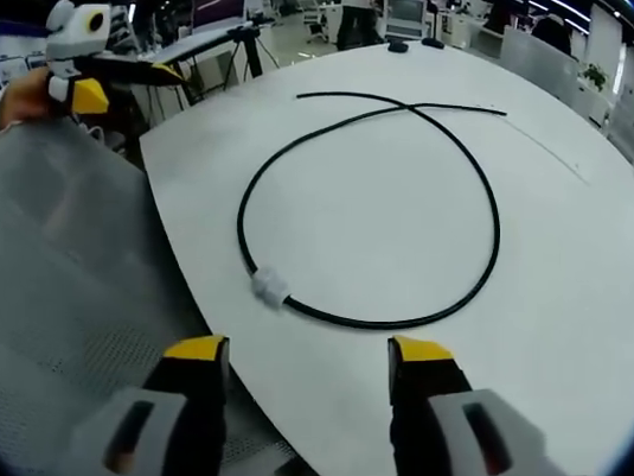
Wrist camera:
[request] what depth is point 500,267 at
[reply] 7.5 inches
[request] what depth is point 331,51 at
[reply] 118.8 inches
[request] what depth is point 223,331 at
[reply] 7.3 inches
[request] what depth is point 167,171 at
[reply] 12.7 inches
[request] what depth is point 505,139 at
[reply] 12.1 inches
